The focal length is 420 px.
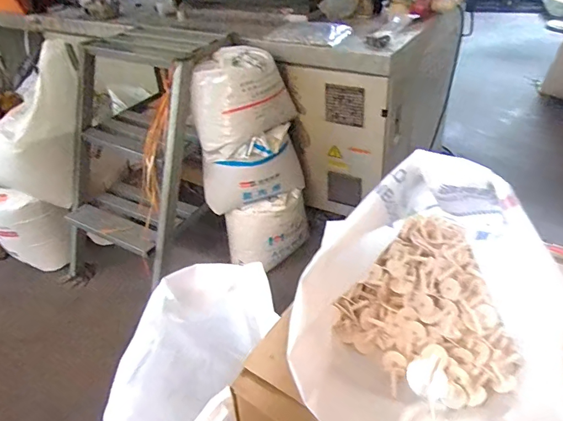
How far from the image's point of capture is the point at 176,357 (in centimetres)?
103.0

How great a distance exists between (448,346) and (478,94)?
1.999 metres

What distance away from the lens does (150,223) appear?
139.4 centimetres

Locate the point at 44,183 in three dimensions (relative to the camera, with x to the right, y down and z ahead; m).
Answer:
(-0.721, -0.081, 1.264)

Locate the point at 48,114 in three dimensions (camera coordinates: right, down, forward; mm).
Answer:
(-601, -248, 1071)

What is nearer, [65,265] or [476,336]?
[476,336]

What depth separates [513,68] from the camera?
229.9 centimetres

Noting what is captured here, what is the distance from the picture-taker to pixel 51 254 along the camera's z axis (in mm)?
1491

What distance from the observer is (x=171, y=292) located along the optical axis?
852 millimetres

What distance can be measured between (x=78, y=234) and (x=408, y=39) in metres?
1.262

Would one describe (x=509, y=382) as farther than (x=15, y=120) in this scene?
No

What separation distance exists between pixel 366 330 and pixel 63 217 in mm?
1164

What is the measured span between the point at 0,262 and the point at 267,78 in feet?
3.762

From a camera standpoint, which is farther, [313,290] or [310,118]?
[310,118]

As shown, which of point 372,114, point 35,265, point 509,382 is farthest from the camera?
point 35,265

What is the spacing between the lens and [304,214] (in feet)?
5.390

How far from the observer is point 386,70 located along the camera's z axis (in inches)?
46.60

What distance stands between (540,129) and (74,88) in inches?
81.73

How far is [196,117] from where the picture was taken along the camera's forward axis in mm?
1204

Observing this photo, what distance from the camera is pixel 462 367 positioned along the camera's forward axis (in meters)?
0.620

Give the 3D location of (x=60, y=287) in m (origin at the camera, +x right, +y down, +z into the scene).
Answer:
(-0.805, 0.283, 1.515)

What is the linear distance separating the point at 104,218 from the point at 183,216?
0.289m

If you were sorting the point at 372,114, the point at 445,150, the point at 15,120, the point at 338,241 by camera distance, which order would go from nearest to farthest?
1. the point at 338,241
2. the point at 15,120
3. the point at 372,114
4. the point at 445,150
